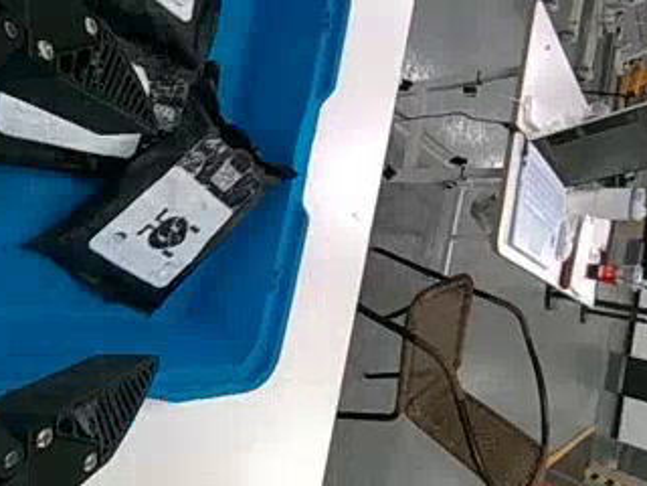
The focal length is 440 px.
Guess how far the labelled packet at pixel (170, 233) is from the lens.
251 millimeters

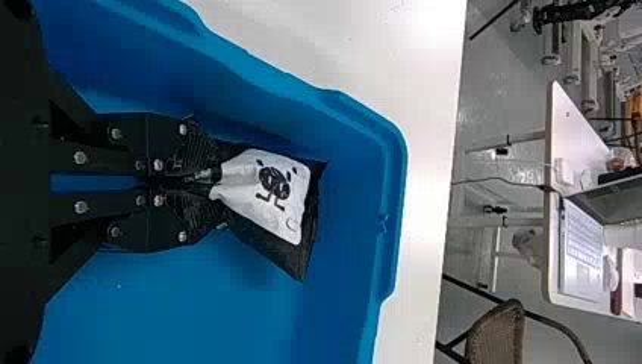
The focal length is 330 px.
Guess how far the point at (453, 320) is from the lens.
1758 millimeters

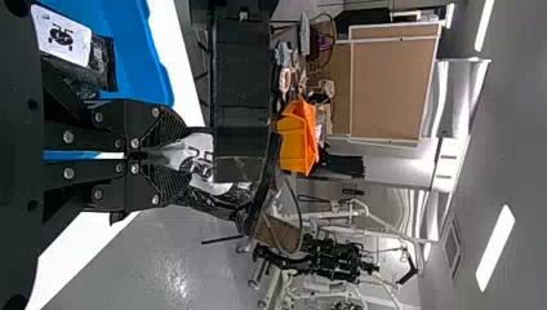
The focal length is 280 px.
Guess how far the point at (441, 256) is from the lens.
4870 millimeters

